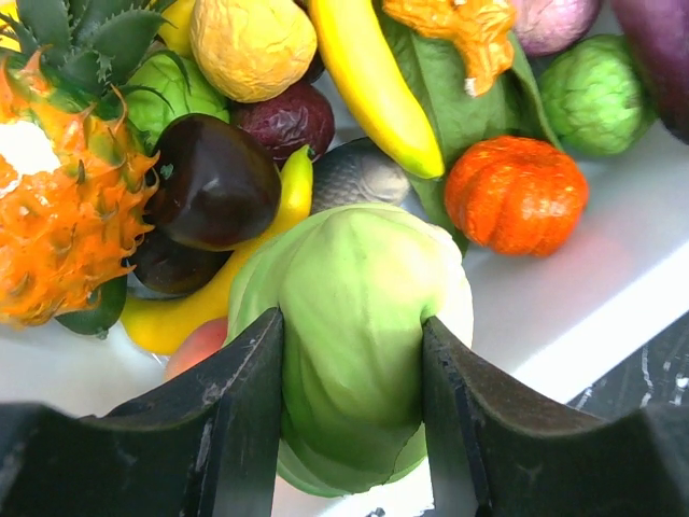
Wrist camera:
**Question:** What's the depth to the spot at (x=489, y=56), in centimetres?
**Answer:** Roughly 24 cm.

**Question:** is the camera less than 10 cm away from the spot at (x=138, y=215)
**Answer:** No.

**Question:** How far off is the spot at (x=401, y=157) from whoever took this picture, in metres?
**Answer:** Roughly 0.25 m.

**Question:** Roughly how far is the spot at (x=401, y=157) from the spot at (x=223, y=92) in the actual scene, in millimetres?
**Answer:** Roughly 95 mm.

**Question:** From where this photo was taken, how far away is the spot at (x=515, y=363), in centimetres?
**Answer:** Roughly 19 cm.

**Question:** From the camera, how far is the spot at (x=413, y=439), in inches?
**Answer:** Roughly 5 in.

